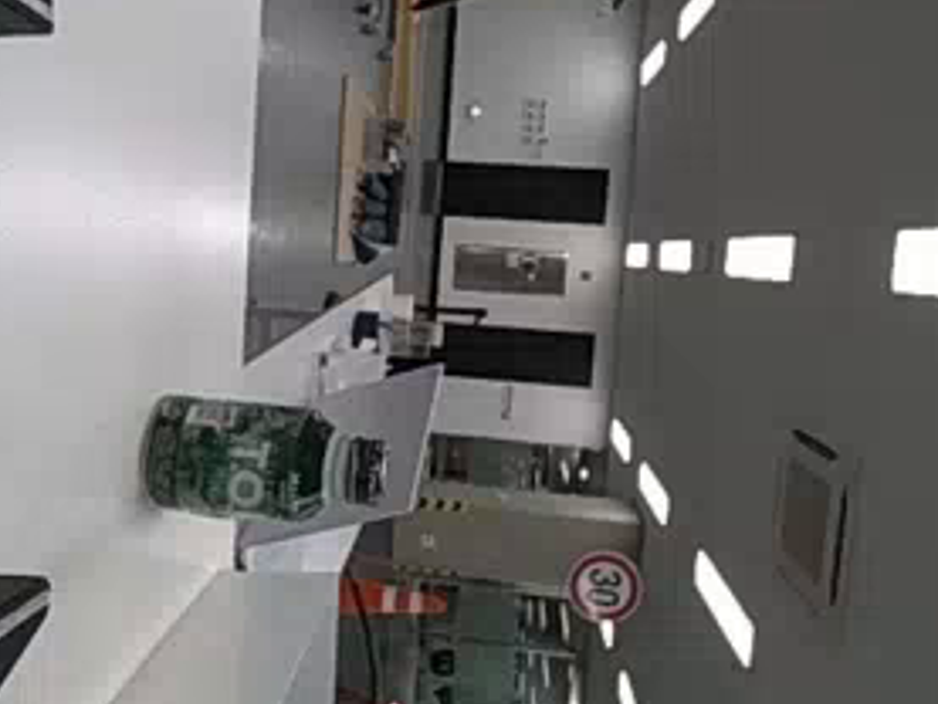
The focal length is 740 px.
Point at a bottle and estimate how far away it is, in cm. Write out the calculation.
Location: (245, 462)
Opposite edges: (147, 452), (383, 474)
Size in pixels = √((383 - 147)² + (474 - 452)²) = 237 px
Real size ≈ 12.9 cm
Depth = focal length × real size / size in pixels = 740 × 12.9 / 237 = 40.3 cm
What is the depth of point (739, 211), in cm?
542.3
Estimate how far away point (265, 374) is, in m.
1.00
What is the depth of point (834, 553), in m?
3.59
